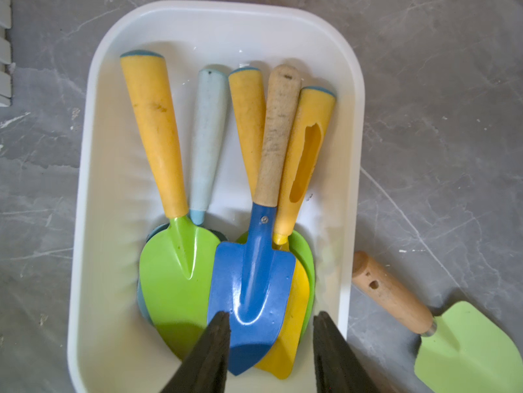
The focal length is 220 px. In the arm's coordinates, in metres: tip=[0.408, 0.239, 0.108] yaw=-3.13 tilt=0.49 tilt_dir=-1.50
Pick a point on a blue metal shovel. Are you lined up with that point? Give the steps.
Blue metal shovel: at (253, 271)
Going straight down, the gripper lands at: (268, 271)
Offset right in the picture ≈ -0.012 m
Offset up in the picture ≈ 0.002 m
Picture right, in the arm's axes = (cos(yaw), sin(yaw)) = (cos(-3.13), sin(-3.13)) = (-1.000, -0.012)
Picture up, in the arm's axes = (-sin(yaw), cos(yaw)) = (0.012, -1.000)
Move = offset right · picture right + offset up · picture up = -0.012 · (-1.000, -0.012) + 0.002 · (0.012, -1.000) = (0.012, -0.002) m
Goal = tip + move = (0.408, 0.239) + (0.012, -0.002) = (0.420, 0.237) m
Length of the move = √(0.012² + (-0.002)²) = 0.012 m
Lined up (within 0.02 m)? 0.012 < 0.02, so yes
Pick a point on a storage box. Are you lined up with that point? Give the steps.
Storage box: at (120, 356)
Going straight down, the gripper lands at: (268, 271)
Offset right in the picture ≈ -0.103 m
Offset up in the picture ≈ -0.050 m
Picture right, in the arm's axes = (cos(yaw), sin(yaw)) = (cos(-3.13), sin(-3.13)) = (-1.000, -0.012)
Picture up, in the arm's axes = (-sin(yaw), cos(yaw)) = (0.012, -1.000)
Move = offset right · picture right + offset up · picture up = -0.103 · (-1.000, -0.012) + (-0.050) · (0.012, -1.000) = (0.102, 0.051) m
Goal = tip + move = (0.408, 0.239) + (0.102, 0.051) = (0.510, 0.290) m
Length of the move = √(0.102² + 0.051²) = 0.114 m
Lined up (within 0.02 m)? 0.114 ≥ 0.02, so no
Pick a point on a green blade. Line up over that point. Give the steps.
Green blade: at (468, 359)
Going straight down, the gripper lands at: (268, 271)
Offset right in the picture ≈ 0.173 m
Offset up in the picture ≈ -0.076 m
Picture right, in the arm's axes = (cos(yaw), sin(yaw)) = (cos(-3.13), sin(-3.13)) = (-1.000, -0.012)
Picture up, in the arm's axes = (-sin(yaw), cos(yaw)) = (0.012, -1.000)
Move = offset right · picture right + offset up · picture up = 0.173 · (-1.000, -0.012) + (-0.076) · (0.012, -1.000) = (-0.174, 0.074) m
Goal = tip + move = (0.408, 0.239) + (-0.174, 0.074) = (0.234, 0.313) m
Length of the move = √((-0.174)² + 0.074²) = 0.189 m
Lined up to begin with (within 0.02 m)? 0.189 ≥ 0.02, so no
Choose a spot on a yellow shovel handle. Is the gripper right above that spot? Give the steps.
Yellow shovel handle: at (144, 66)
Going straight down, the gripper lands at: (268, 271)
Offset right in the picture ≈ -0.076 m
Offset up in the picture ≈ 0.125 m
Picture right, in the arm's axes = (cos(yaw), sin(yaw)) = (cos(-3.13), sin(-3.13)) = (-1.000, -0.012)
Picture up, in the arm's axes = (-sin(yaw), cos(yaw)) = (0.012, -1.000)
Move = offset right · picture right + offset up · picture up = -0.076 · (-1.000, -0.012) + 0.125 · (0.012, -1.000) = (0.077, -0.124) m
Goal = tip + move = (0.408, 0.239) + (0.077, -0.124) = (0.485, 0.115) m
Length of the move = √(0.077² + (-0.124)²) = 0.146 m
Lined up (within 0.02 m)? 0.146 ≥ 0.02, so no
